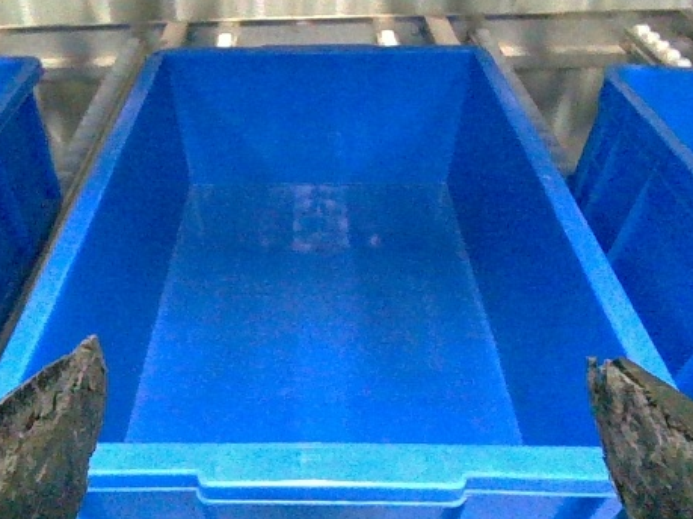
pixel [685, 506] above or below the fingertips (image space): below
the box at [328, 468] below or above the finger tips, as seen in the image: below
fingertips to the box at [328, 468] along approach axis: 111 millimeters
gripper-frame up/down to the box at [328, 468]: 161 millimeters down
